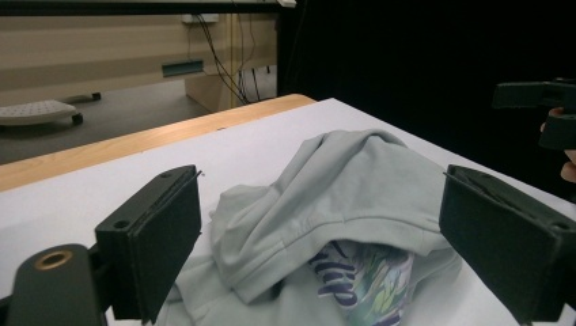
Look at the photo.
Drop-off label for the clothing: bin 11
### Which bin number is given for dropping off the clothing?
The clothing should go in bin 11.

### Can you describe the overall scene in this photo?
A crumpled grey piece of clothing with a colourful print lies on a white surface, between two dark gripper fingers. Behind it are a wood-coloured edge, some hanging cables and a grey floor, with a black backdrop on the right. Part of another dark gripper and a hand can be seen at the right edge.

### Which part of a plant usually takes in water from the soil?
The roots

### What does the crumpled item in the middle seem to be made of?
It seems to be made of soft fabric.

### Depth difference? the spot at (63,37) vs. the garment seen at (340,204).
83.9 cm

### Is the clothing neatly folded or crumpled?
Crumpled in a loose heap

